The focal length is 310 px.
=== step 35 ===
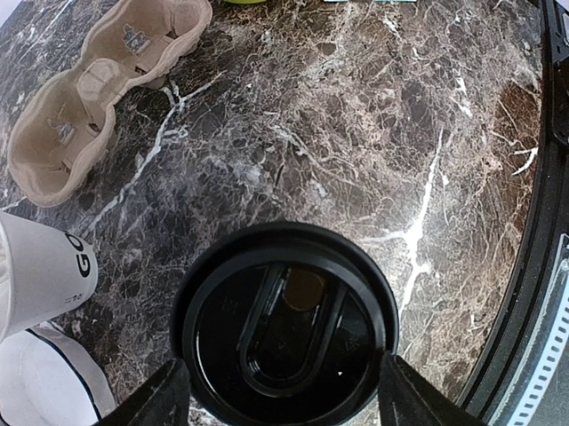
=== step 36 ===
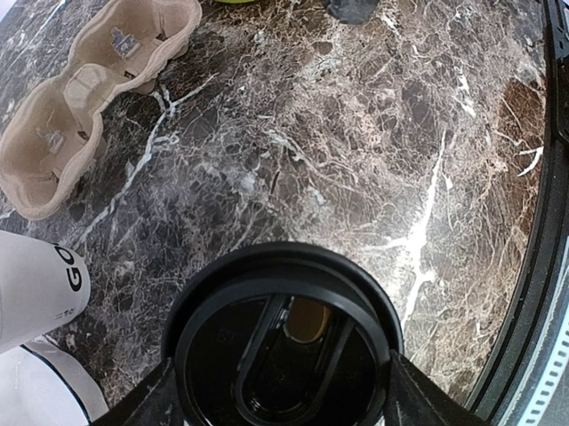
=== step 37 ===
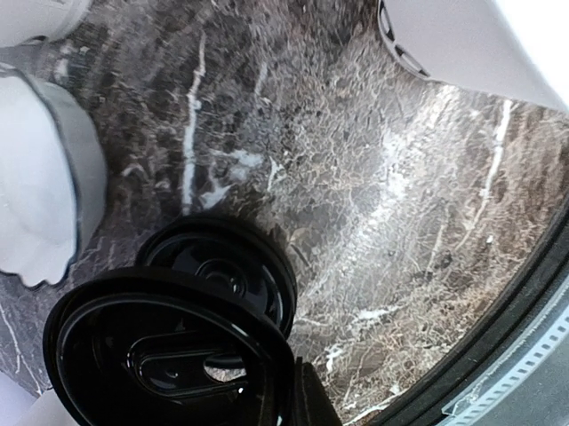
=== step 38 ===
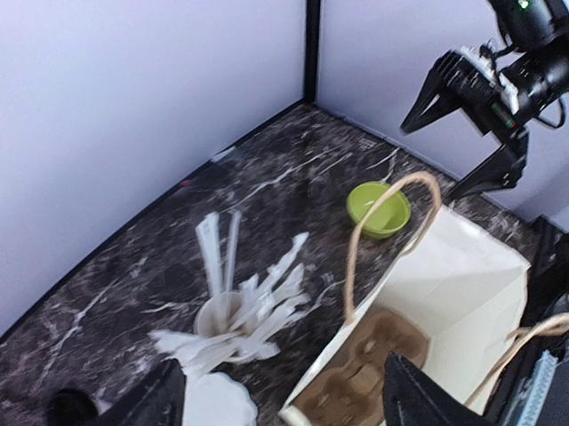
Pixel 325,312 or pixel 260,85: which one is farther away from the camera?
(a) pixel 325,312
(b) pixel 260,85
(b) pixel 260,85
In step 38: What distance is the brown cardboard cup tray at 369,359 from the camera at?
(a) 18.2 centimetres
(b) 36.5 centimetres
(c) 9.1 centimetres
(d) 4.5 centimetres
(b) 36.5 centimetres
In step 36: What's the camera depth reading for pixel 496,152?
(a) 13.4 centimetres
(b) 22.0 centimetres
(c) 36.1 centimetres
(b) 22.0 centimetres
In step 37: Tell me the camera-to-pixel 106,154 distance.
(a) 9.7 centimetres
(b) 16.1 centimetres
(b) 16.1 centimetres
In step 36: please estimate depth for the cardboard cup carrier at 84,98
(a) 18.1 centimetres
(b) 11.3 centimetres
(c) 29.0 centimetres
(a) 18.1 centimetres
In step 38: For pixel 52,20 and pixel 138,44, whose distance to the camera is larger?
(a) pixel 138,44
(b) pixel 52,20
(a) pixel 138,44
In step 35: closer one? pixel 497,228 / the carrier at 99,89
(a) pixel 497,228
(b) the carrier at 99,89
(b) the carrier at 99,89
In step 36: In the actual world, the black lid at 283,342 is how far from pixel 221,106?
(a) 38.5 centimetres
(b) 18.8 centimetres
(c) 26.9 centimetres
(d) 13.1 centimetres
(b) 18.8 centimetres
